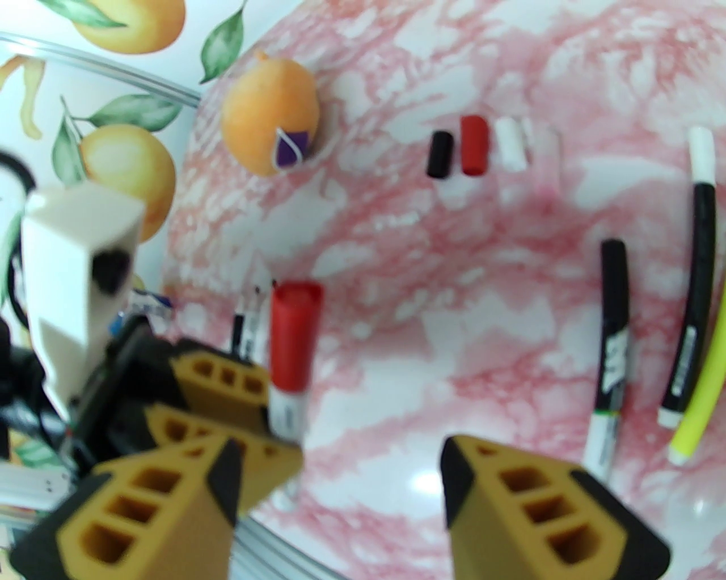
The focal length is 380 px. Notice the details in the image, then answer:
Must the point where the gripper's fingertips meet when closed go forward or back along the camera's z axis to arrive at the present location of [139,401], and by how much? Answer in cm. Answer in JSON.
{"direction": "forward", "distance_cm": 4.3}

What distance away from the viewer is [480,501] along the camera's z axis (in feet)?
0.20

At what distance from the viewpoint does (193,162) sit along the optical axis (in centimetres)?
64.4

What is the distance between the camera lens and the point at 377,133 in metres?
0.29

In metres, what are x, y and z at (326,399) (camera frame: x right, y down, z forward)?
(-0.011, 0.097, 0.280)

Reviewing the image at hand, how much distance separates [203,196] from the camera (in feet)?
1.83

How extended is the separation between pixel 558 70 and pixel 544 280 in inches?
5.32

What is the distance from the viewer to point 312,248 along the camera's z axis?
1.069 feet

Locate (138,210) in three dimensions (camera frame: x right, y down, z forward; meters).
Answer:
(-0.070, -0.021, 0.116)

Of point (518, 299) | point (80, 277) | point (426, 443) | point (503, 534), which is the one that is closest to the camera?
point (503, 534)

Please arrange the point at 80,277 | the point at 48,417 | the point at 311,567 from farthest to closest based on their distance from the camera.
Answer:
the point at 311,567 > the point at 48,417 > the point at 80,277

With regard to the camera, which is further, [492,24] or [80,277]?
[492,24]

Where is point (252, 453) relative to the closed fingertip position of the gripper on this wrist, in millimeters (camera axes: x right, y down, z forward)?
(-36, 20, 39)

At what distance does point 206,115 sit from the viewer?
2.166ft

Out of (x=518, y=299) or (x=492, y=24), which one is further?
(x=492, y=24)

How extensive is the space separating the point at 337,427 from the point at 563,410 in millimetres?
165

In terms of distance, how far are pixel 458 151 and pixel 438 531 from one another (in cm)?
24.6

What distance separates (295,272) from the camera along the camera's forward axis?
0.34 m

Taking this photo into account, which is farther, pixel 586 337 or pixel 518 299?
pixel 518 299

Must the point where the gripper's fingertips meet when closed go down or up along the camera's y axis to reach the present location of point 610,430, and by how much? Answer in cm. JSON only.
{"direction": "down", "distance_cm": 2.2}

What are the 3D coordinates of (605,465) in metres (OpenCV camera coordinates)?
(0.120, 0.088, 0.120)

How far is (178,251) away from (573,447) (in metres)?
0.61

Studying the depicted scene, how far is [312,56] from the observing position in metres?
0.40

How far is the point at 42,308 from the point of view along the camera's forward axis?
0.10 m

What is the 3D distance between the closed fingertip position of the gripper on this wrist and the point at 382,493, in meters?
0.17

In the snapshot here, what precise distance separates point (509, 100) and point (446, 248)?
0.11 meters

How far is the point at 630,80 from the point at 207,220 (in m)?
0.52
